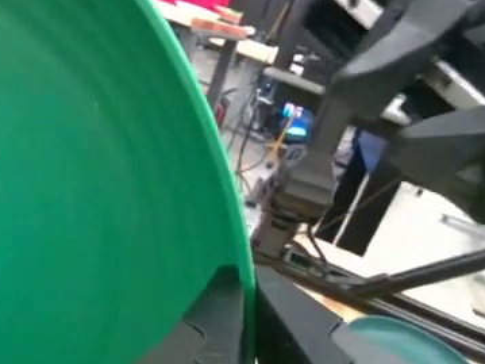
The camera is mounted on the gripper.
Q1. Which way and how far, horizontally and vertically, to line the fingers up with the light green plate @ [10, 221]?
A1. left: 8.0 cm / up: 0.1 cm

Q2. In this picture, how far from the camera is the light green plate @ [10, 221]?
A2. 15.2 cm

